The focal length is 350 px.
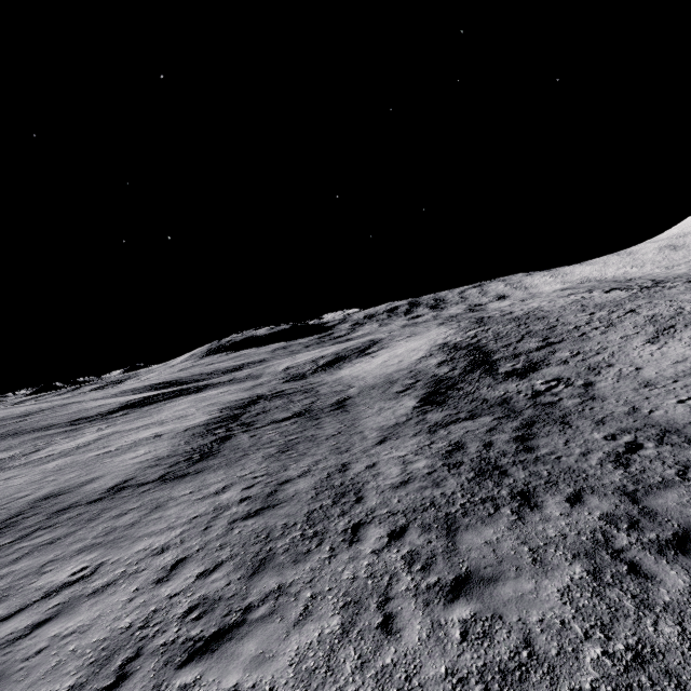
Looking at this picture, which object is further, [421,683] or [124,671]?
[124,671]

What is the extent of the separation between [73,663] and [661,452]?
45.0ft

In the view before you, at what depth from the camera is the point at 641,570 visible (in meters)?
5.57

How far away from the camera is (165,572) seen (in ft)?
24.9

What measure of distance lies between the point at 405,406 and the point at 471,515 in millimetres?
10850

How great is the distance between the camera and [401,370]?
27.6 meters

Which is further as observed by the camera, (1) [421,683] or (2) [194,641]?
(2) [194,641]

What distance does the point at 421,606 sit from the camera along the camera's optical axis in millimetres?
5543

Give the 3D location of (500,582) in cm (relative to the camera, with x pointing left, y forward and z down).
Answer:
(-259, 578, 396)

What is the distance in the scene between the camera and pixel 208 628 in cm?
583

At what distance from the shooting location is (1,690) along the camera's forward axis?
5363 millimetres

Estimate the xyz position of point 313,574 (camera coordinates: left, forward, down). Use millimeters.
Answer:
(621, 6734, 4472)

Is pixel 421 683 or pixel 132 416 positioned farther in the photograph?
pixel 132 416

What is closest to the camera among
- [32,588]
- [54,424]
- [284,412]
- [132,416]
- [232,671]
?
[232,671]

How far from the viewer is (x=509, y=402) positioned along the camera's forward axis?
16469 mm

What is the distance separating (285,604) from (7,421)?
171 ft

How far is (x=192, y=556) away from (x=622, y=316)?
34.6 m

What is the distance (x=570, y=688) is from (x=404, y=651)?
1.99 meters

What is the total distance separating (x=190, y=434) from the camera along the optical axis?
19984 mm

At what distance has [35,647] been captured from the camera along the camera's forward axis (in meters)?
6.13

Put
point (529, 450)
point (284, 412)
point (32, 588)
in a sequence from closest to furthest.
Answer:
point (32, 588) → point (529, 450) → point (284, 412)

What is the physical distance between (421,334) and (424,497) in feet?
130

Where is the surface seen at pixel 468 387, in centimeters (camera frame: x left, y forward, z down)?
(-718, 2023, 243)
